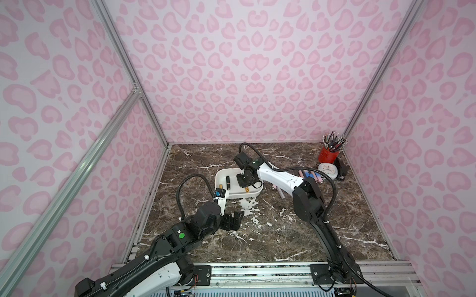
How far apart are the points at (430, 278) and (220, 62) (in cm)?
123.8
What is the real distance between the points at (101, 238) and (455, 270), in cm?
127.5
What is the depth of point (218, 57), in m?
0.88
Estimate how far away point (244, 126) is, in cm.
118.9
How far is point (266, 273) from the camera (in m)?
0.77
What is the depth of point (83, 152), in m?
0.66
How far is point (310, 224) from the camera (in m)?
0.64
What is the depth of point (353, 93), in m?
1.01
